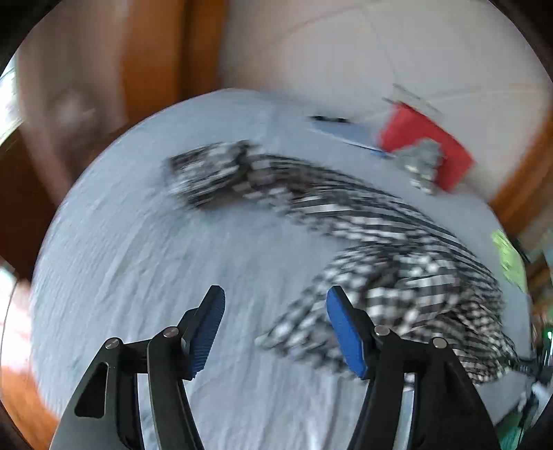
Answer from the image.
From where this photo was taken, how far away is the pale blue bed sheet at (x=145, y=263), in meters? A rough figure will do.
Approx. 0.22 m

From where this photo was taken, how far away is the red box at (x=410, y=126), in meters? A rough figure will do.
Approx. 0.43 m

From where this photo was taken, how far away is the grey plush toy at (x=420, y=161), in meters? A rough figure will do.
Approx. 0.42 m

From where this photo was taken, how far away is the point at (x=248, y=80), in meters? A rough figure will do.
Approx. 0.67 m

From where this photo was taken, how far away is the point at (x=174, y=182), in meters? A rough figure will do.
Approx. 0.28 m

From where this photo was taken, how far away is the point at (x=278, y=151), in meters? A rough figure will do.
Approx. 0.38 m

